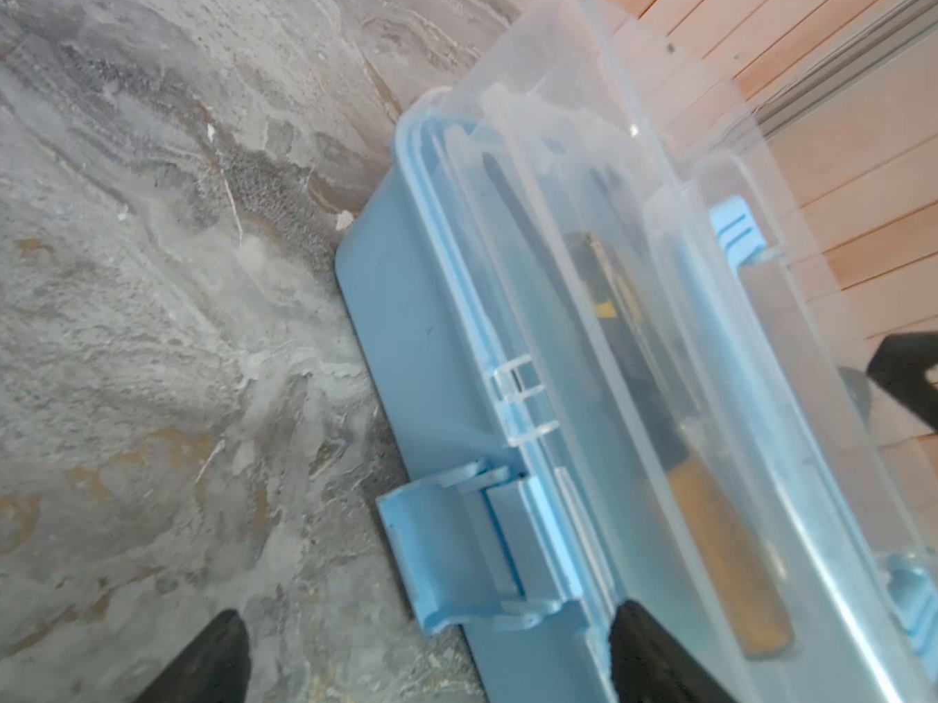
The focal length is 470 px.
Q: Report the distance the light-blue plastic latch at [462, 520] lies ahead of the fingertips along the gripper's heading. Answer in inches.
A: Approx. 2.2 in.
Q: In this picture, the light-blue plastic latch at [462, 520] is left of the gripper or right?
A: Pretty sure it's right.
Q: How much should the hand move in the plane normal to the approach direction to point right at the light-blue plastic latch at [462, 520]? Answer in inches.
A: It's 0.5 in right and 1.0 in down.
